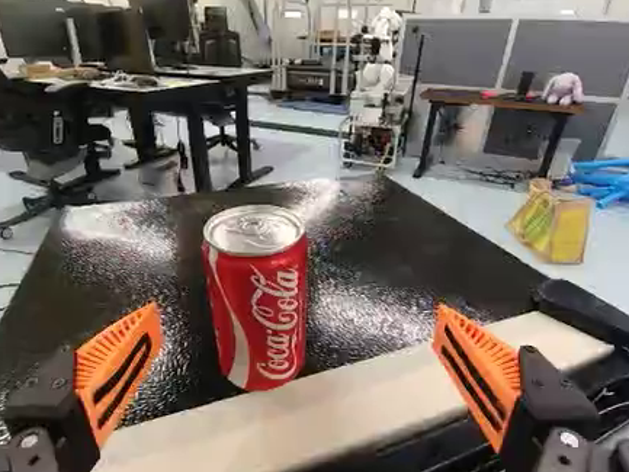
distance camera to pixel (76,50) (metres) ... 2.1
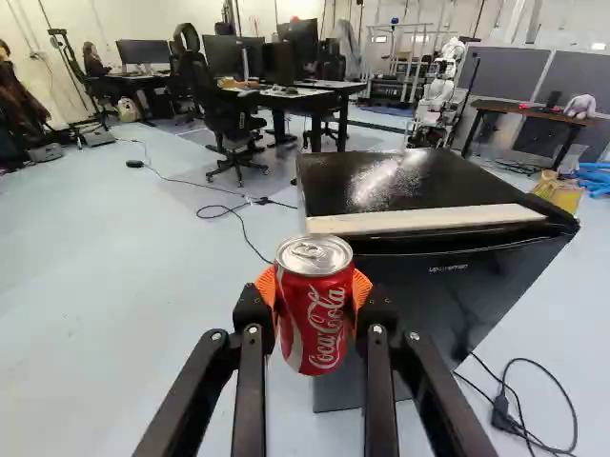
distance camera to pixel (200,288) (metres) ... 1.3
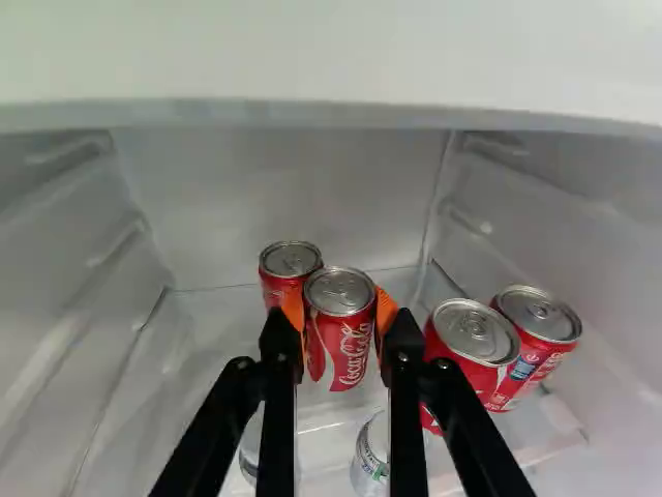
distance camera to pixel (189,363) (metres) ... 0.3
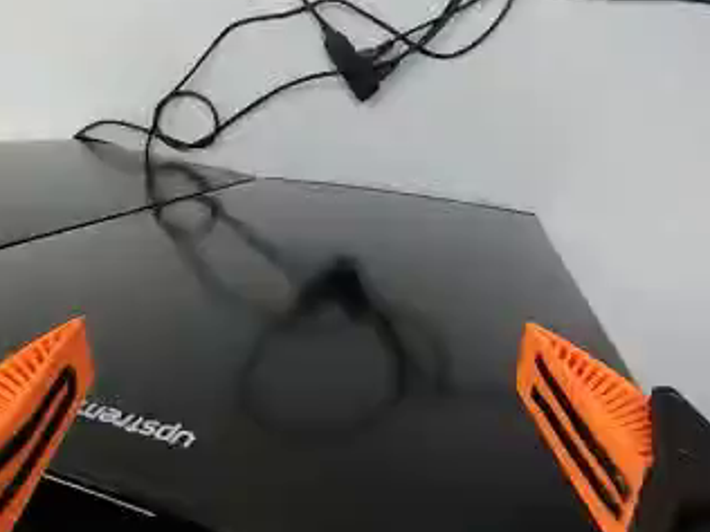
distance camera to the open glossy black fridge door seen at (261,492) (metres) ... 0.2
